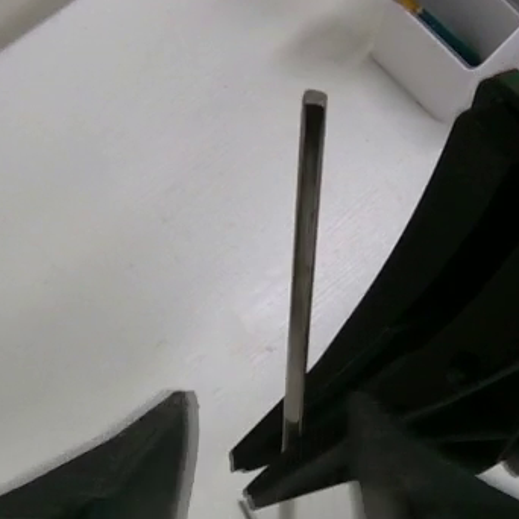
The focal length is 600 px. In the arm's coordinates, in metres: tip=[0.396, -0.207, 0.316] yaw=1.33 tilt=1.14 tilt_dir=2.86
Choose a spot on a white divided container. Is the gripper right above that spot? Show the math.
White divided container: at (495, 12)
Where the gripper would land: (263, 416)
Error right in the image ≈ 0.180 m
Error up in the image ≈ 0.325 m
Image right, in the arm's axes = (cos(yaw), sin(yaw)) = (cos(1.33), sin(1.33)) = (0.238, 0.971)
Image up, in the arm's axes = (-sin(yaw), cos(yaw)) = (-0.971, 0.238)
Move = error right · image right + error up · image up = 0.180 · (0.238, 0.971) + 0.325 · (-0.971, 0.238) = (-0.273, 0.252) m
Target = tip + move = (0.396, -0.207) + (-0.273, 0.252) = (0.123, 0.045) m
Distance to move = √((-0.273)² + 0.252²) = 0.372 m
Lined up (within 0.02 m)? 0.372 ≥ 0.02, so no
